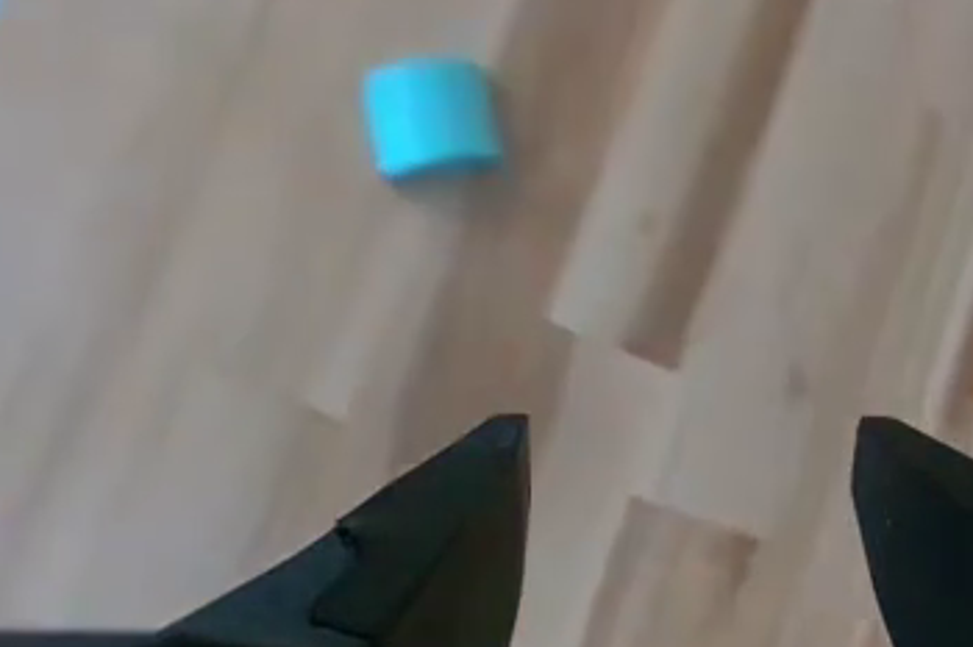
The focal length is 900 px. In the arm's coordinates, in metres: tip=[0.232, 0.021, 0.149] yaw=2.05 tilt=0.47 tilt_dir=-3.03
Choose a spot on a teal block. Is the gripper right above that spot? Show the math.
Teal block: pixel (429, 115)
Where the gripper would land: (562, 419)
Error right in the image ≈ -0.041 m
Error up in the image ≈ 0.088 m
Image right, in the arm's axes = (cos(yaw), sin(yaw)) = (cos(2.05), sin(2.05)) = (-0.461, 0.887)
Image up, in the arm's axes = (-sin(yaw), cos(yaw)) = (-0.887, -0.461)
Move = error right · image right + error up · image up = -0.041 · (-0.461, 0.887) + 0.088 · (-0.887, -0.461) = (-0.059, -0.077) m
Target = tip + move = (0.232, 0.021) + (-0.059, -0.077) = (0.173, -0.056) m
Distance to move = √((-0.059)² + (-0.077)²) = 0.097 m
Lined up (within 0.02 m)? 0.097 ≥ 0.02, so no
